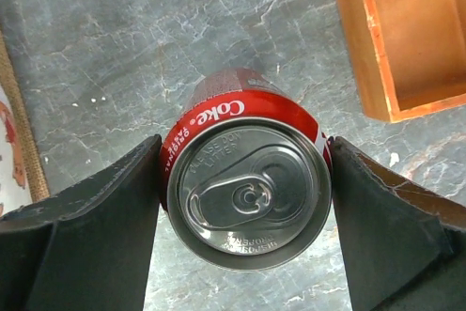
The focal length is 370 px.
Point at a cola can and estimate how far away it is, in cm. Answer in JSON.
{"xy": [246, 159], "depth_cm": 11.9}
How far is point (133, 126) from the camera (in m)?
0.268
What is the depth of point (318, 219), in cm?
12.5
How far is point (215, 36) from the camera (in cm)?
26.8
